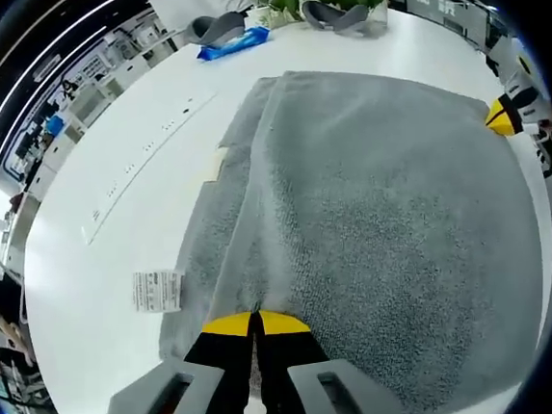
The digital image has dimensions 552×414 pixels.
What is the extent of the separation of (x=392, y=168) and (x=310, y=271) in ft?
0.31

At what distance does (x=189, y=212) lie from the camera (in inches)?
6.60

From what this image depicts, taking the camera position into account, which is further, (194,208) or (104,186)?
(104,186)

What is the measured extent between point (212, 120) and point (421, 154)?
0.23 metres

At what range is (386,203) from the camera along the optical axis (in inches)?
4.70

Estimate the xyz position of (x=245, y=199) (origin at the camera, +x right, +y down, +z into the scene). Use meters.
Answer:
(-0.022, -0.005, 0.148)

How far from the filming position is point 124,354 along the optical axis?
0.11 m

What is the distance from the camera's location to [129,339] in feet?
0.39

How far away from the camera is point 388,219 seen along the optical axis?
11.4 cm

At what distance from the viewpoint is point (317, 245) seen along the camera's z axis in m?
0.12

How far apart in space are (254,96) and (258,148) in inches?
4.33

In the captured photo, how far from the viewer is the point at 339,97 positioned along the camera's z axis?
184 millimetres

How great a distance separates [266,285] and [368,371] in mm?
81

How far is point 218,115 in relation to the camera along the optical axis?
0.758 ft

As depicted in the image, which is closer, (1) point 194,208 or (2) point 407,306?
(2) point 407,306

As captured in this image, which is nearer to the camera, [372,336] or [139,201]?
[372,336]

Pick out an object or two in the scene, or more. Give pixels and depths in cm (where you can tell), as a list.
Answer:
- blue plastic packet (235, 42)
- round white table (108, 225): 19.0 cm
- white care label (158, 291): 11.5 cm
- grey terry-cloth towel (377, 225): 11.5 cm
- small cream tag (219, 166): 18.5 cm

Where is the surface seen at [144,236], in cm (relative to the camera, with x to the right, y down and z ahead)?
(-12.8, 2.7, 16.8)
